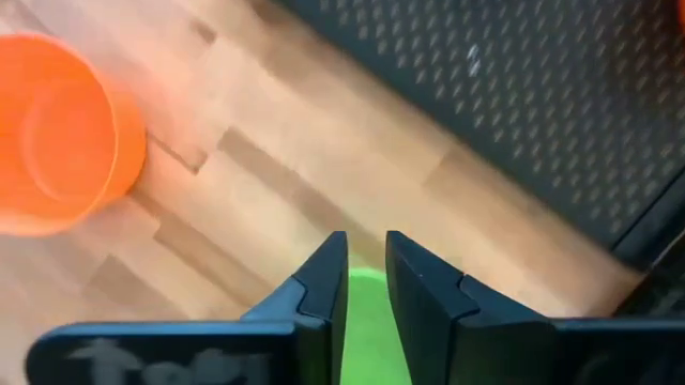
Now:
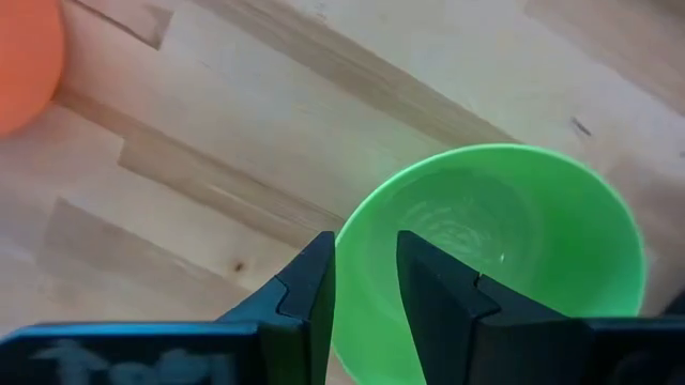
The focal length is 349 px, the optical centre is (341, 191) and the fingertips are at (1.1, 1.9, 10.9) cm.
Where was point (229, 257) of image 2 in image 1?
[210, 311]
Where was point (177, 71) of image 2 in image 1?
[204, 188]
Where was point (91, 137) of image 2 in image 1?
[141, 218]
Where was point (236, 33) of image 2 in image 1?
[244, 173]
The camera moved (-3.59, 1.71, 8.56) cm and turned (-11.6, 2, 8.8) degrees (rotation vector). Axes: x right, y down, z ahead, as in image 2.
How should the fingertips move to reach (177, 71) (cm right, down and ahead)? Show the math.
Match in image 1: (204, 188)
Lens distortion: small
Without the rotation = (204, 188) rotated by (11.6, -2, -8.8) degrees = (183, 139)
Parallax in y = 139 - 71 = 68 px
Pixels from centre = 139 - 191 = -52 px
Depth = (focal length × move down - pixels from centre × move ahead) / parallax = (349 × 1.71 - (-52) × 8.56) / 68 = (596.79 - (-445.12)) / 68 = 1041.91 / 68 = 15.3 cm
Right of the camera = (x - centre x) × depth / focal length = (177 - 341) × 15.3 / 349 = -7.2 cm
Down from the camera = (y - centre y) × depth / focal length = (71 - 191) × 15.3 / 349 = -5.3 cm
Offset = (right, down, depth) - fingertips = (-7.2, -5.3, 15.3) - (1.1, 1.9, 10.9) = (-8.3, -7.2, 4.4) cm
Would closing now pinch that exact spot? no
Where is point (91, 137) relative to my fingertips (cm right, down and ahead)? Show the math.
Match in image 1: (141, 218)
Lens distortion: small
Without the rotation = (141, 218) rotated by (11.6, -2, -8.8) degrees = (127, 179)
Parallax in y = 179 - 137 = 42 px
Pixels from centre = 179 - 191 = -12 px
Depth = (focal length × move down - pixels from centre × move ahead) / parallax = (349 × 1.71 - (-12) × 8.56) / 42 = (596.79 - (-102.72)) / 42 = 699.51 / 42 = 16.7 cm
Right of the camera = (x - centre x) × depth / focal length = (91 - 341) × 16.7 / 349 = -12.0 cm
Down from the camera = (y - centre y) × depth / focal length = (137 - 191) × 16.7 / 349 = -2.6 cm
Offset = (right, down, depth) - fingertips = (-12.0, -2.6, 16.7) - (1.1, 1.9, 10.9) = (-13.1, -4.5, 5.8) cm
Would closing now pinch that exact spot? no
